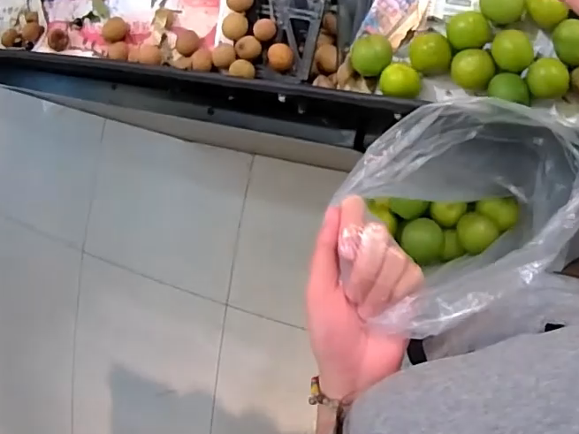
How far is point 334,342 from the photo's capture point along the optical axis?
0.326 meters

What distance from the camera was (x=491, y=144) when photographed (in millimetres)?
436

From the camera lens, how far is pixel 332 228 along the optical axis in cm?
32.6

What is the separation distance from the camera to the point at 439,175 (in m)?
0.449

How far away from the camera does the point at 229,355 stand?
1659 mm

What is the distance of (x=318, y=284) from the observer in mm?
326

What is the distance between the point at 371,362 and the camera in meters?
0.327
